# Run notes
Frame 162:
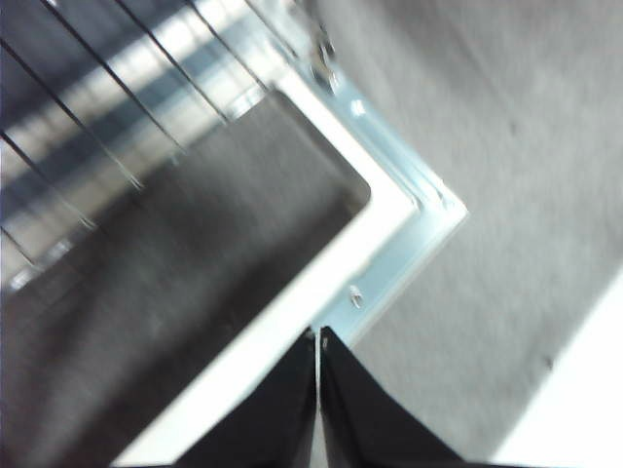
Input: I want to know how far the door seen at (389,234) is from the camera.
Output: About 24.0 centimetres.
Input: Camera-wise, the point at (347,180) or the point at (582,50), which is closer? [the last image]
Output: The point at (347,180).
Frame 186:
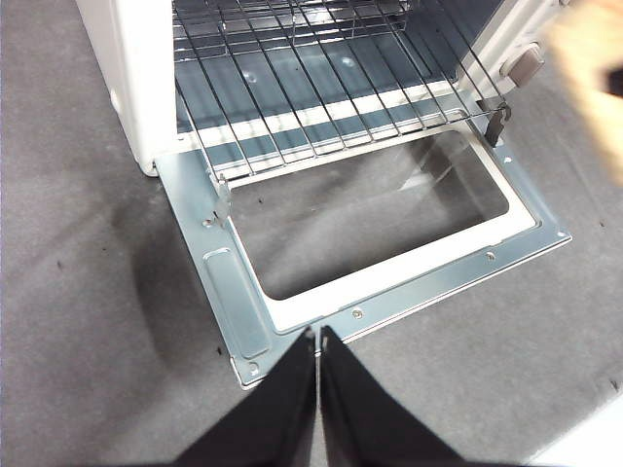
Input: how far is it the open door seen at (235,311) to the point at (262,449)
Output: About 20.4 centimetres.
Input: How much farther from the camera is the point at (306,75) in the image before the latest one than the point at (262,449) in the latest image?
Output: 22.3 centimetres.
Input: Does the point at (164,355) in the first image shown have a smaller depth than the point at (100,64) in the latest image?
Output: Yes.
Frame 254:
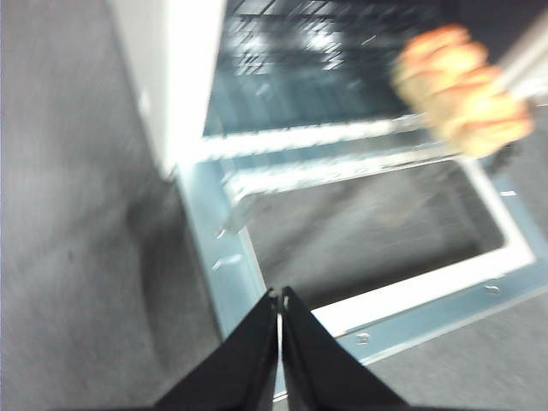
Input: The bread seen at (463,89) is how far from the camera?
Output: About 27.8 centimetres.
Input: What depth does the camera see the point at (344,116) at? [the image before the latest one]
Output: About 36.2 centimetres.
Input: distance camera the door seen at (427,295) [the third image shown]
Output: About 28.2 centimetres.
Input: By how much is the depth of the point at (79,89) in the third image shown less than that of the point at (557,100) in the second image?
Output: 19.5 centimetres.
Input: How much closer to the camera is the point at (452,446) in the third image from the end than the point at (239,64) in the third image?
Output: 7.8 centimetres.
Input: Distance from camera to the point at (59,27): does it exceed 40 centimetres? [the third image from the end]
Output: No.
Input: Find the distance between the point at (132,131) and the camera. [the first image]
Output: About 25.8 centimetres.
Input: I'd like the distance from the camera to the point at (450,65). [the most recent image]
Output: About 28.4 centimetres.
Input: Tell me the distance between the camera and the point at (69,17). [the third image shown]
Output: About 35.8 centimetres.
